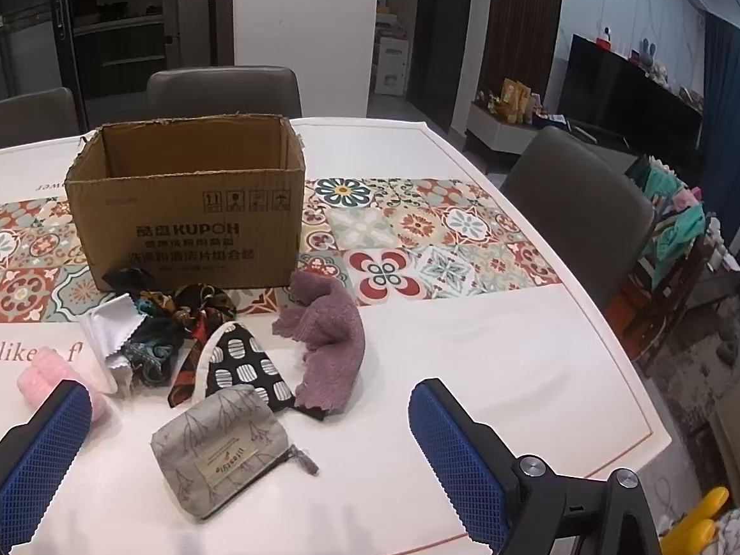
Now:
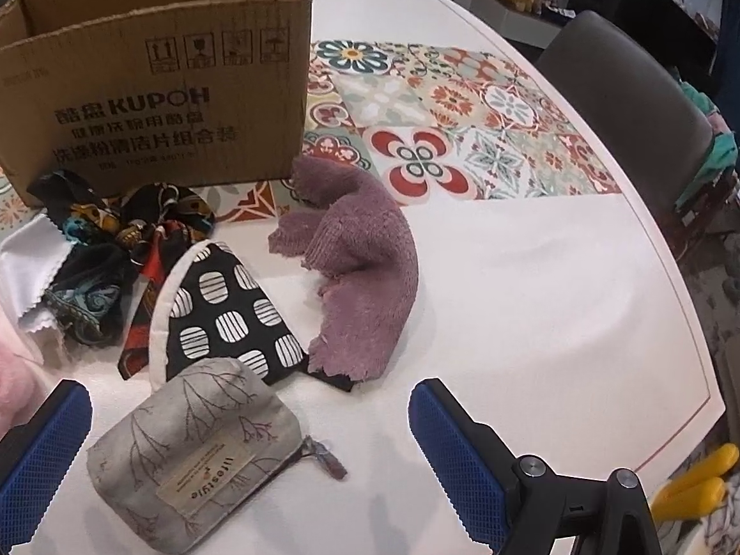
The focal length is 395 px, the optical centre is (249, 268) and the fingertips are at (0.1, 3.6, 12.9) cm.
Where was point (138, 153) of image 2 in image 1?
[188, 262]
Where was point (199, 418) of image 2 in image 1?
[227, 413]
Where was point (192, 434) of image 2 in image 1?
[221, 424]
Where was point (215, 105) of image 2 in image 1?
[242, 235]
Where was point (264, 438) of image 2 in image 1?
[264, 440]
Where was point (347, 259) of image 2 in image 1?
[321, 335]
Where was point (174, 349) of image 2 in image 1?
[211, 380]
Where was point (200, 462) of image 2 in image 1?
[223, 447]
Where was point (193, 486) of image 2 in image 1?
[218, 463]
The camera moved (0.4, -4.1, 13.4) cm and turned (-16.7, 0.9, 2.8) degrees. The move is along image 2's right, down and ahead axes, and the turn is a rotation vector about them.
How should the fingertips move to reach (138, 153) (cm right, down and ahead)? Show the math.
Same point in image 1: (188, 262)
Lens distortion: too large to triangulate
Depth by eye ≈ 26.8 cm
Right of the camera ≈ -8.0 cm
Down from the camera ≈ -8.3 cm
From the fingertips = (right, down, depth) − fingertips = (-8.0, -8.3, 26.8) − (0.1, 3.6, 12.9) = (-8.1, -11.9, 13.9) cm
Is that point where the fingertips would close? no
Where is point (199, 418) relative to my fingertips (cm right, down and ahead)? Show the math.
Same point in image 1: (227, 413)
Lens distortion: small
With the camera's turn undone = (227, 413) rotated by (16.7, -0.9, -2.8) degrees = (226, 293)
Shift in y = 293 − 418 = -125 px
Pixels from centre = 293 − 268 = 25 px
Depth = (focal length × move down − pixels from centre × move ahead) ÷ shift = (395 × (-4.1) − 25 × 13.4) ÷ (-125) = (-1619.5 − 335) ÷ (-125) = -1954.5 ÷ (-125) = 15.6 cm
Right of the camera ≈ -2.1 cm
Down from the camera ≈ 6.3 cm
From the fingertips = (right, down, depth) − fingertips = (-2.1, 6.3, 15.6) − (0.1, 3.6, 12.9) = (-2.2, 2.7, 2.7) cm
Is that point where the fingertips would close? no
